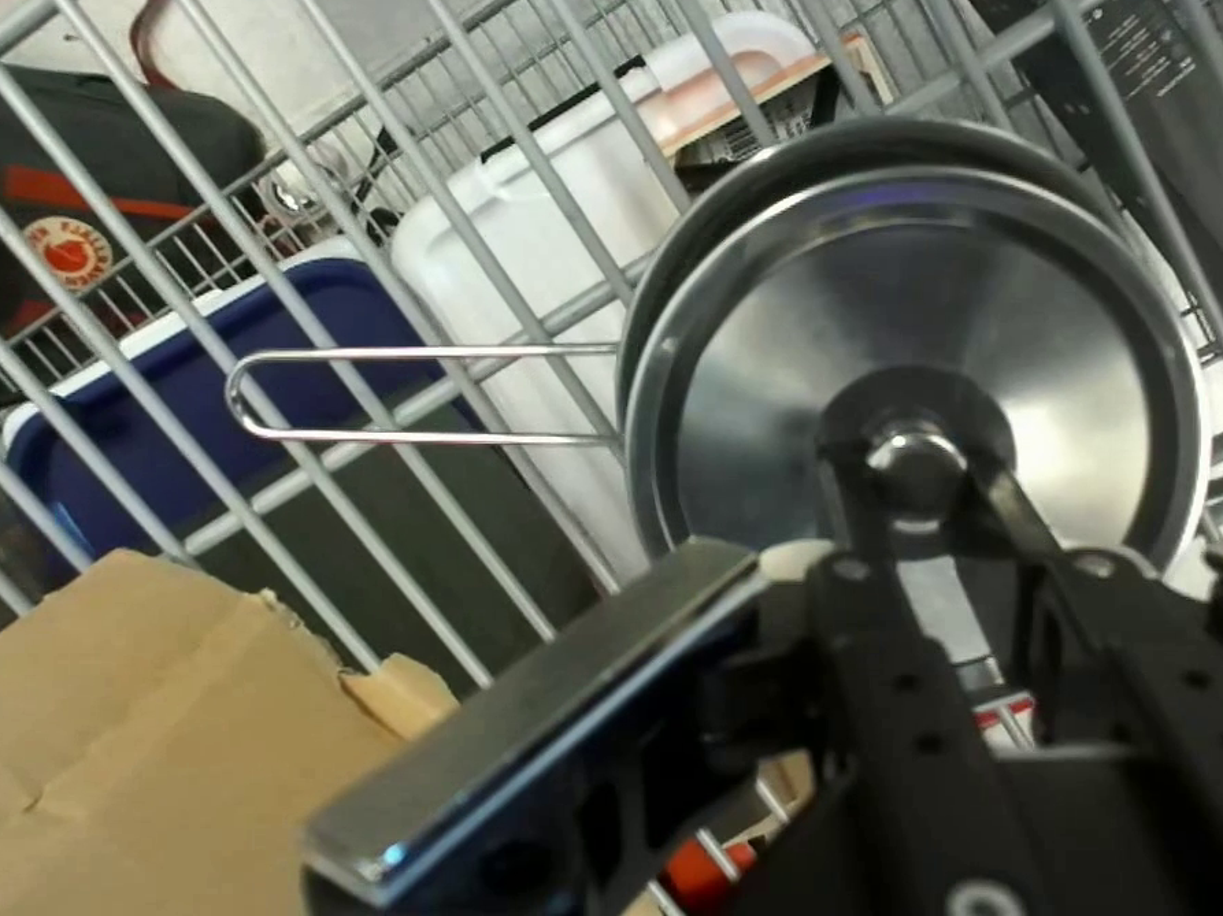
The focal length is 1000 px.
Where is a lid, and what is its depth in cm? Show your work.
Pixel: (927, 295)
Edges: (643, 353), (1196, 371)
Apparent span = √((1196 - 643)² + (371 - 353)²) = 553 px
True span ≈ 10.0 cm
Depth = focal length × true span / apparent span = 1000 × 10.0 / 553 = 18.1 cm
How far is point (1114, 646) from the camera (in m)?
0.112
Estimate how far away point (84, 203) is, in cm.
81.7
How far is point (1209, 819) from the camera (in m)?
0.086
